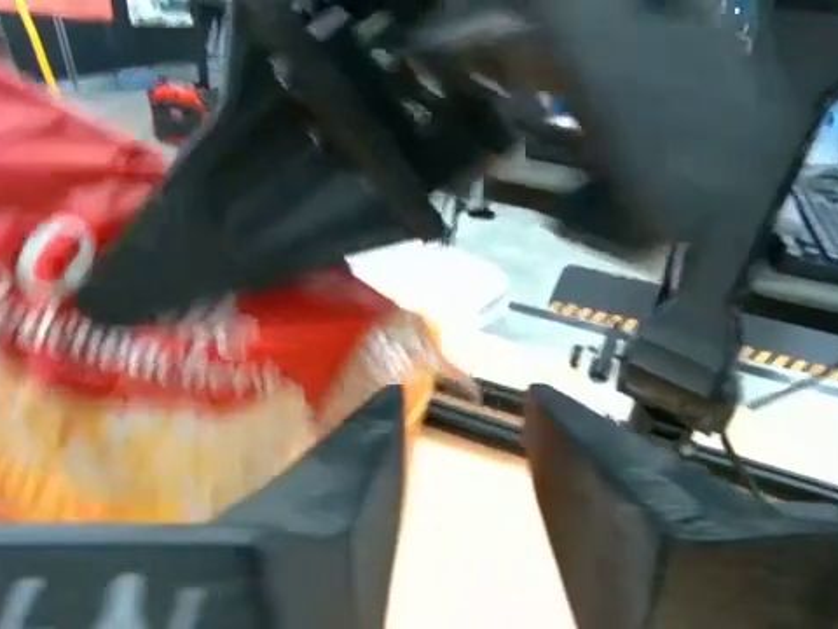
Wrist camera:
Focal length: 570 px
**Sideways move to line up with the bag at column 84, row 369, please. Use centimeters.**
8.7 cm to the left

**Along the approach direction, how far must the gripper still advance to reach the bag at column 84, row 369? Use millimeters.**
21 mm

